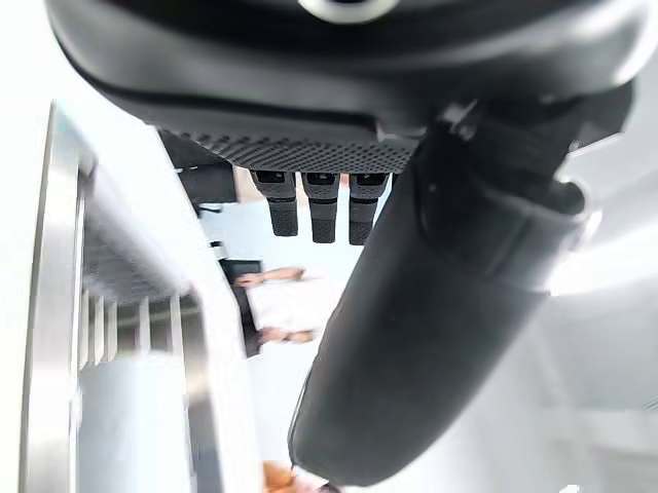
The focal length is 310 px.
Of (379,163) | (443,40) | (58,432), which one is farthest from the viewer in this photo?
(58,432)

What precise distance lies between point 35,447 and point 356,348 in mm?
127

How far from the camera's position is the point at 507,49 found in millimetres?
38

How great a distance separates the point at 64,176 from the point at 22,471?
13.7cm

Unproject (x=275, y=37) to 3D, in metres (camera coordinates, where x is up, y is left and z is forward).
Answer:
(0.028, 0.009, 0.039)

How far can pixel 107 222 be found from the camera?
20.9 cm

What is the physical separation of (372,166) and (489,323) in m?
0.044

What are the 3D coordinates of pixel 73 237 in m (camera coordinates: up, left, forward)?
(0.011, 0.141, 0.158)

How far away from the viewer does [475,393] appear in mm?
67

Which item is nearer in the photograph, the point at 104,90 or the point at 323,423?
the point at 104,90

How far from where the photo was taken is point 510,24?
0.124 ft

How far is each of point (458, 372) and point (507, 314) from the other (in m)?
0.017

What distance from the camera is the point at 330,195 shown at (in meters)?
0.139

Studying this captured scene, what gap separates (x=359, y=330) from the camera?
0.065 meters

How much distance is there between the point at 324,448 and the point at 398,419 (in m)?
0.028

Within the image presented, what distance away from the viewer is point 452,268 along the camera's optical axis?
0.170ft

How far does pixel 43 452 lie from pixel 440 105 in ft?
0.549

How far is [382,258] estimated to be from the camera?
0.193 feet

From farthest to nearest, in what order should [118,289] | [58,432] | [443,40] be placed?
[118,289], [58,432], [443,40]

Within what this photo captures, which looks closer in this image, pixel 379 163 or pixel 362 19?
pixel 362 19

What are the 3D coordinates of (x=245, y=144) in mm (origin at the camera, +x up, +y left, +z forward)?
(24, 20, 63)

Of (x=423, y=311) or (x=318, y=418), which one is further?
(x=318, y=418)

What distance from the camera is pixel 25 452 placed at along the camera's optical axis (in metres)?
0.098
